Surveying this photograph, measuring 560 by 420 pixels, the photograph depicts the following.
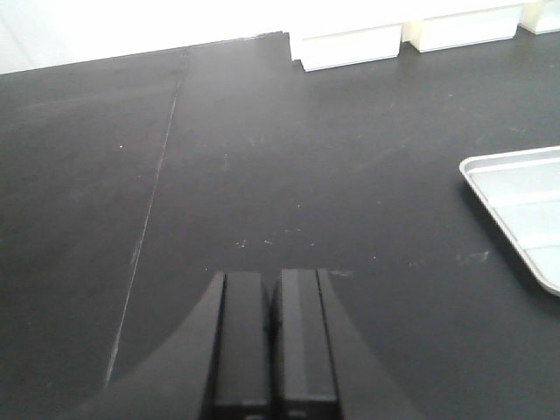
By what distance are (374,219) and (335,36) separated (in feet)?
1.012

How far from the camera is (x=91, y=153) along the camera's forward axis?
19.07 inches

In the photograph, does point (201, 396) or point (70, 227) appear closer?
point (201, 396)

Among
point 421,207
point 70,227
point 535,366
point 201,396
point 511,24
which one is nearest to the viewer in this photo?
point 201,396

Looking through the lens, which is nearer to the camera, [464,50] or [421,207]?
[421,207]

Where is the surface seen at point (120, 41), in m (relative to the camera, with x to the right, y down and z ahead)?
(-0.262, -0.257, 0.746)

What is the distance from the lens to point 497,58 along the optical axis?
1.778 feet

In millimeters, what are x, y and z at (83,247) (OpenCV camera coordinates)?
(-154, 46, 353)

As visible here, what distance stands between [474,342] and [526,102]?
1.004 ft

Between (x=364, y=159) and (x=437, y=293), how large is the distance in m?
0.162

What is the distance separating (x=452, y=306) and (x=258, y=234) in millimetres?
146

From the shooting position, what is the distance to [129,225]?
36.9cm

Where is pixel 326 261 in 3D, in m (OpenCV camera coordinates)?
(0.038, 0.050, 0.305)

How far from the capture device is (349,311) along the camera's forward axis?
269 mm

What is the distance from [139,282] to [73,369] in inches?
2.77

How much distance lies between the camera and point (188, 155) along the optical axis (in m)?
0.452

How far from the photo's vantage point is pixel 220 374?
0.260 feet

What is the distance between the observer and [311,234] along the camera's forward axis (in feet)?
1.081

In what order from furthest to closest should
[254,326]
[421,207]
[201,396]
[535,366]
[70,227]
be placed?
[70,227] > [421,207] > [535,366] > [254,326] > [201,396]

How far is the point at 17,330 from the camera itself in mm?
290

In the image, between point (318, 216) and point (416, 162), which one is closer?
point (318, 216)

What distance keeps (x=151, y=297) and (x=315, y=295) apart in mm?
226

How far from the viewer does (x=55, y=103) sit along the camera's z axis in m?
0.619
